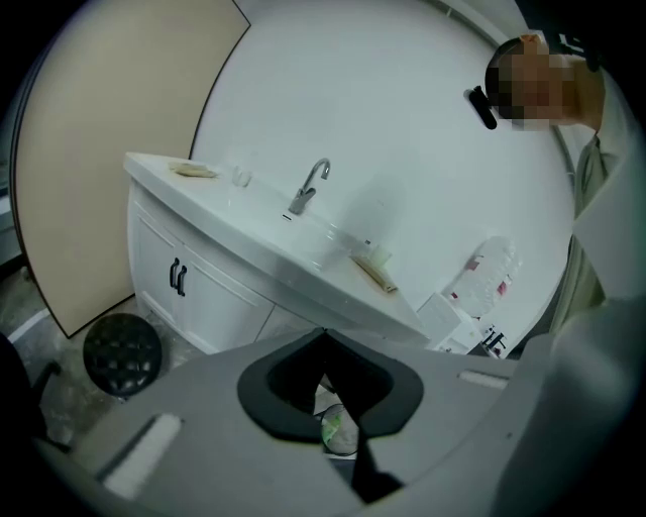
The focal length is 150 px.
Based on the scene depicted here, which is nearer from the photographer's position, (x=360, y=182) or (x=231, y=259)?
(x=231, y=259)

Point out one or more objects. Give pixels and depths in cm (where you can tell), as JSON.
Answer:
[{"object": "waste bin", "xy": [342, 433]}, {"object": "faucet", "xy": [309, 192], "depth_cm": 57.7}, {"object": "round black stool", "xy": [122, 352]}]

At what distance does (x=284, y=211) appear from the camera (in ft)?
2.104

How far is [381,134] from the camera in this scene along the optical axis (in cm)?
57.2

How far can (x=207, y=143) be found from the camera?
2.102ft

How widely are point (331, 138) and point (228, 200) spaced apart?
1.767 feet

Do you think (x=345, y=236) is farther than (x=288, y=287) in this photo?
Yes

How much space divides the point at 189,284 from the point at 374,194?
31.91 inches

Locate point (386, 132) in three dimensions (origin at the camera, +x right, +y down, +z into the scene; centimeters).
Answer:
(29.8, -57.8, 56.5)

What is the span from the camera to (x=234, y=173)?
615 mm

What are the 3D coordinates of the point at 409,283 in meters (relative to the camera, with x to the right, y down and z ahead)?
(0.501, 0.156, 0.800)

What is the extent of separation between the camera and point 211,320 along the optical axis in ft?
1.350

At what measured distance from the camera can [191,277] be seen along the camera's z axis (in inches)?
14.03

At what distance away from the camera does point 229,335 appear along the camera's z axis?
0.425 metres

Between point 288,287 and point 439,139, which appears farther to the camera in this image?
point 439,139

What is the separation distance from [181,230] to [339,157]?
67.8cm

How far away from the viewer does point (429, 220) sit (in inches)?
26.61

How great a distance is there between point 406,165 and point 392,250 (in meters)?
0.433
